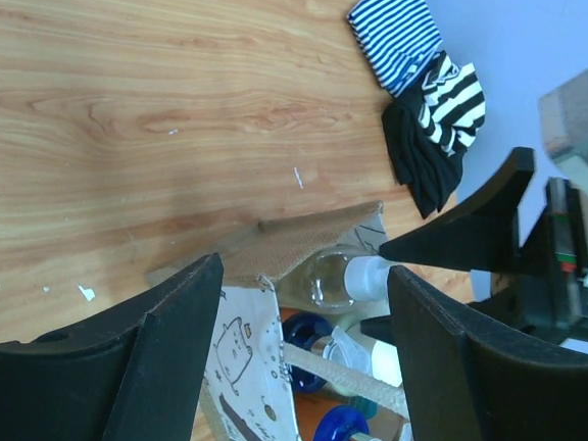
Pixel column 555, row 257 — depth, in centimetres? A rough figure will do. 17
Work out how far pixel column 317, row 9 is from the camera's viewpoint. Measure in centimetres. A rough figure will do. 52
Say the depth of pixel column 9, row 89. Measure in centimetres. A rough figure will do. 29
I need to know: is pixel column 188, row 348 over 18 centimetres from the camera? No.
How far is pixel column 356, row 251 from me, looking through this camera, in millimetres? 288
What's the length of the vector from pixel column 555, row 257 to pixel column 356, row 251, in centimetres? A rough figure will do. 14
